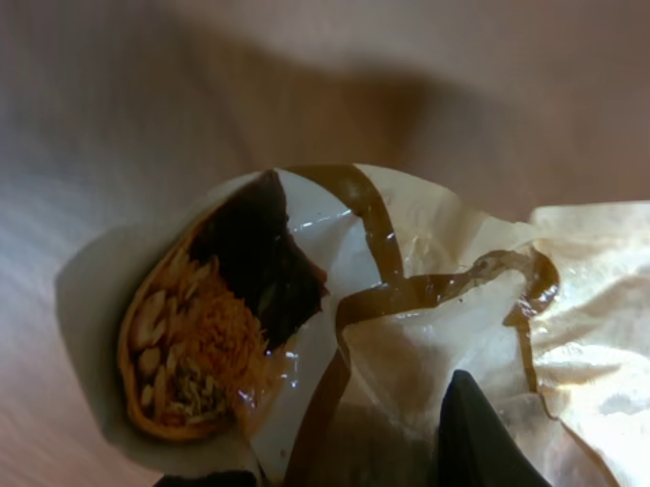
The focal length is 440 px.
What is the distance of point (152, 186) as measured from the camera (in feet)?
0.821

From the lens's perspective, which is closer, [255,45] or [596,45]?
[255,45]

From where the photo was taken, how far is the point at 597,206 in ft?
1.107

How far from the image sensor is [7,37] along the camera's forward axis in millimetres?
207

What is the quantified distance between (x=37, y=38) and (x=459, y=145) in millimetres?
239

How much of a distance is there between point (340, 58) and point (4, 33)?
0.162m

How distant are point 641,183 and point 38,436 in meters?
0.482

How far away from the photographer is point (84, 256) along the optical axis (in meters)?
0.257

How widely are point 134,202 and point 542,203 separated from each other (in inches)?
11.05

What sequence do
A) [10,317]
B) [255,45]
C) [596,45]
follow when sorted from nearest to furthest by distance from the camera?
[255,45], [10,317], [596,45]

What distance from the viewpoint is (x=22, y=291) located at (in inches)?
10.09

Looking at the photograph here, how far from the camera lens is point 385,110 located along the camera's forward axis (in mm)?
265

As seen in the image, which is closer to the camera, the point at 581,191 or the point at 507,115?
the point at 507,115

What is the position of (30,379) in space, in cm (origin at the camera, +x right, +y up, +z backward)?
(-18.4, -8.5, -28.0)

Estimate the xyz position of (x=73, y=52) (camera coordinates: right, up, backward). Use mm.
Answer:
(-121, 93, -215)

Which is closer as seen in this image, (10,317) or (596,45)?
(10,317)

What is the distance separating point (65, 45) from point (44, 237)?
103mm

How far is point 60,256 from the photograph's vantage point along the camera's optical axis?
25.4 cm

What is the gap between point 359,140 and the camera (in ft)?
0.883

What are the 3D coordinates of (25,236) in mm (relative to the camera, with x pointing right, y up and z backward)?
(-164, 4, -244)

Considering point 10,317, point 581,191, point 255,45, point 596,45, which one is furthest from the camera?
point 581,191

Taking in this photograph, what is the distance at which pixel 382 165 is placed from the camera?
10.98 inches

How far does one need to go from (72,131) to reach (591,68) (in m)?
0.320
